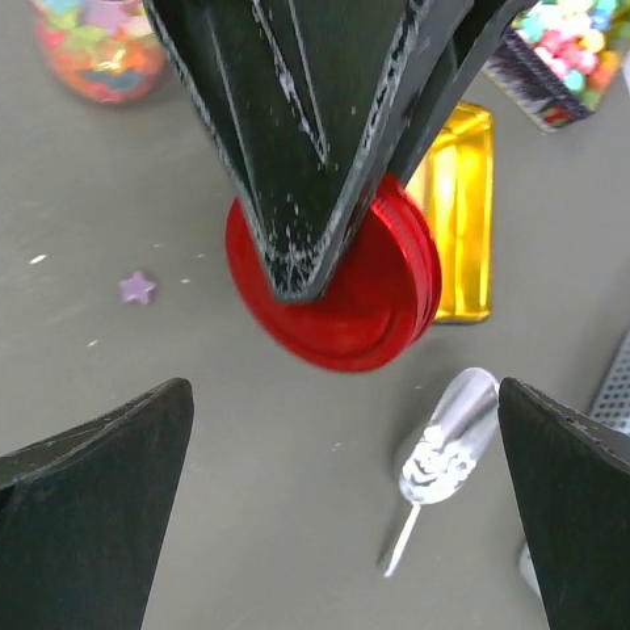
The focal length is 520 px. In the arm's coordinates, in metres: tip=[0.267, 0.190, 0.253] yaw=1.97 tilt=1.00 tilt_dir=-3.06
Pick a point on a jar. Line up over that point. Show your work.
Jar: at (100, 46)
Going straight down, the gripper lands at: (198, 363)
Offset right in the image ≈ -0.069 m
Offset up in the image ≈ 0.173 m
Image right, in the arm's axes = (cos(yaw), sin(yaw)) = (cos(1.97), sin(1.97)) = (-0.389, 0.921)
Image up, in the arm's axes = (-sin(yaw), cos(yaw)) = (-0.921, -0.389)
Move = offset right · image right + offset up · image up = -0.069 · (-0.389, 0.921) + 0.173 · (-0.921, -0.389) = (-0.132, -0.131) m
Goal = tip + move = (0.267, 0.190) + (-0.132, -0.131) = (0.135, 0.059) m
Length of the move = √((-0.132)² + (-0.131)²) = 0.186 m
Lined up before the move (within 0.02 m)? 0.186 ≥ 0.02, so no
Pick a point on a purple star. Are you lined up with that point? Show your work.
Purple star: at (135, 289)
Going straight down, the gripper lands at: (198, 363)
Offset right in the image ≈ -0.042 m
Offset up in the image ≈ 0.049 m
Image right, in the arm's axes = (cos(yaw), sin(yaw)) = (cos(1.97), sin(1.97)) = (-0.389, 0.921)
Image up, in the arm's axes = (-sin(yaw), cos(yaw)) = (-0.921, -0.389)
Move = offset right · image right + offset up · image up = -0.042 · (-0.389, 0.921) + 0.049 · (-0.921, -0.389) = (-0.029, -0.058) m
Goal = tip + move = (0.267, 0.190) + (-0.029, -0.058) = (0.238, 0.132) m
Length of the move = √((-0.029)² + (-0.058)²) = 0.065 m
Lined up (within 0.02 m)? 0.065 ≥ 0.02, so no
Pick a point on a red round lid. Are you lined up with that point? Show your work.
Red round lid: at (377, 307)
Going straight down, the gripper lands at: (198, 363)
Offset right in the image ≈ -0.001 m
Offset up in the image ≈ 0.022 m
Image right, in the arm's axes = (cos(yaw), sin(yaw)) = (cos(1.97), sin(1.97)) = (-0.389, 0.921)
Image up, in the arm's axes = (-sin(yaw), cos(yaw)) = (-0.921, -0.389)
Move = offset right · image right + offset up · image up = -0.001 · (-0.389, 0.921) + 0.022 · (-0.921, -0.389) = (-0.020, -0.009) m
Goal = tip + move = (0.267, 0.190) + (-0.020, -0.009) = (0.247, 0.181) m
Length of the move = √((-0.020)² + (-0.009)²) = 0.022 m
Lined up (within 0.02 m)? 0.022 ≥ 0.02, so no
